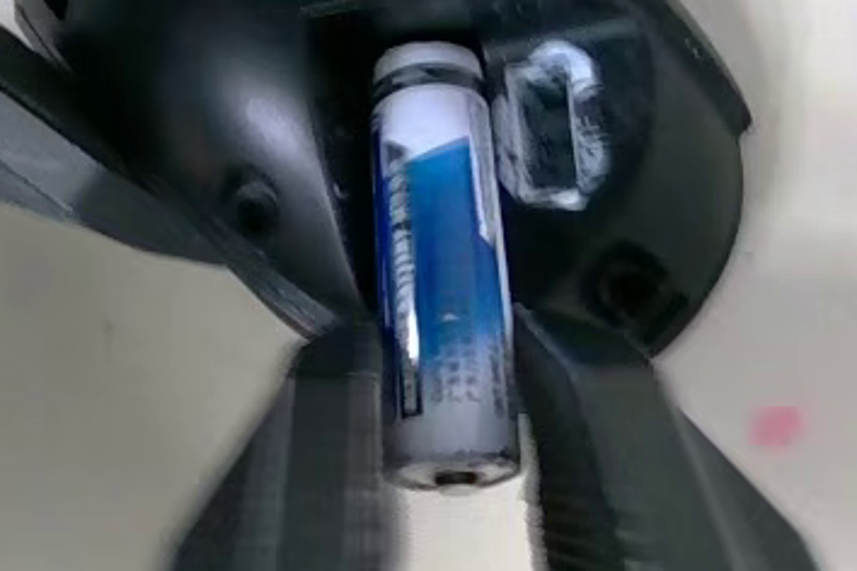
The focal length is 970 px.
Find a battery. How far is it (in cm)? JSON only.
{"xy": [453, 429], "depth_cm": 9.3}
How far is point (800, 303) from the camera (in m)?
0.122
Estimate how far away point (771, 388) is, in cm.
12.2
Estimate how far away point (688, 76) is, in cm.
10.7
